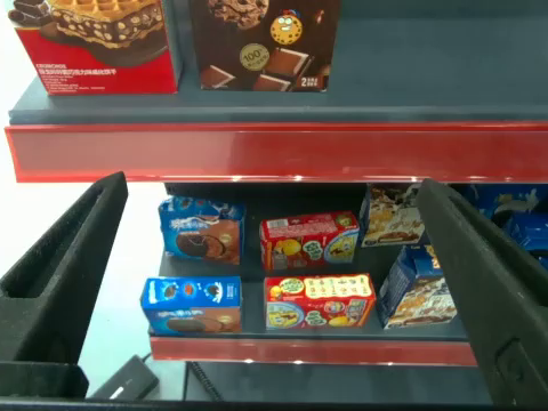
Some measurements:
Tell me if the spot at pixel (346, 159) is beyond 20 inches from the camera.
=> No.
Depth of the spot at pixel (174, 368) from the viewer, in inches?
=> Approximately 38.2 inches.
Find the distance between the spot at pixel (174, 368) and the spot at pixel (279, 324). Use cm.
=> Approximately 56.2 centimeters.
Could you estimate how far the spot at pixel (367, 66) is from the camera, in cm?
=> Approximately 28.7 centimeters.
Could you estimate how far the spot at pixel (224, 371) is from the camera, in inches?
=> Approximately 35.0 inches.
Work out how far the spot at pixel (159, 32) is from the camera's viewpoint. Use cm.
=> Approximately 22.5 centimeters.
